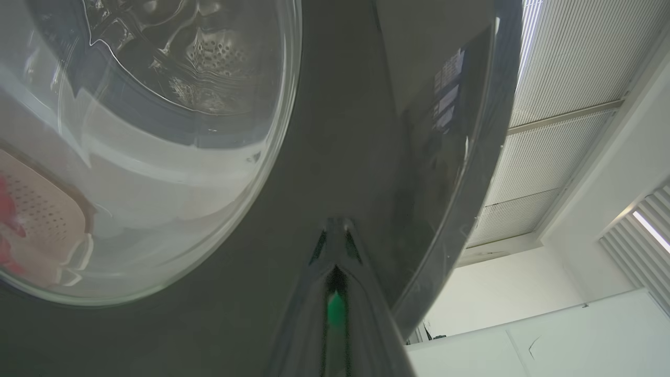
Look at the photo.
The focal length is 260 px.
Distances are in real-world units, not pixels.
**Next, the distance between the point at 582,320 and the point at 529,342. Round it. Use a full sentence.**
A straight line from the point at 582,320 to the point at 529,342 would be 1 foot long.

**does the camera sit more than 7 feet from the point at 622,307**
No

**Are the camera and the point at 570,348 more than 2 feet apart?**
Yes

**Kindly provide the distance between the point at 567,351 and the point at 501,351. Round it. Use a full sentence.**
The estimated distance from the point at 501,351 to the point at 567,351 is 1 foot.

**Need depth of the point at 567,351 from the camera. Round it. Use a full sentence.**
The point at 567,351 is at a depth of 4 feet.

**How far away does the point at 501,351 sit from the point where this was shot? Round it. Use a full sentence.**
The estimated depth of the point at 501,351 from the camera is 4 feet.

